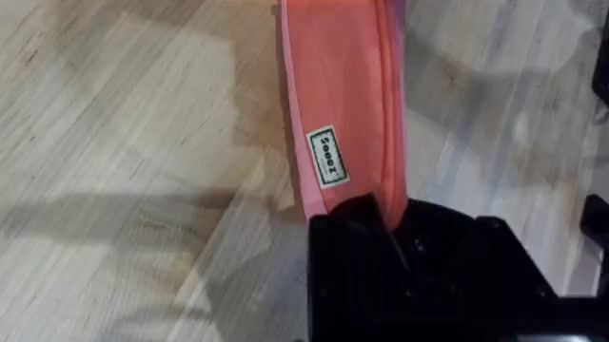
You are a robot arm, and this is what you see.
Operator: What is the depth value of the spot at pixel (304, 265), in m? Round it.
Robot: The camera is 0.24 metres from the spot at pixel (304, 265).
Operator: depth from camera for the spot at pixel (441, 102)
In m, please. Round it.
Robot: Somewhere near 0.32 metres.
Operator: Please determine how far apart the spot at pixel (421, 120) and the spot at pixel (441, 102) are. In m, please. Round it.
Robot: They're about 0.03 metres apart.
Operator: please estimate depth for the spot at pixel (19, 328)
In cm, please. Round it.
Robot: 18 centimetres.
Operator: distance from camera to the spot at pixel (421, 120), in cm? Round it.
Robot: The spot at pixel (421, 120) sits about 30 centimetres away.
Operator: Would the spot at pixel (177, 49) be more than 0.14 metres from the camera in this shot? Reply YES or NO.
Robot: YES
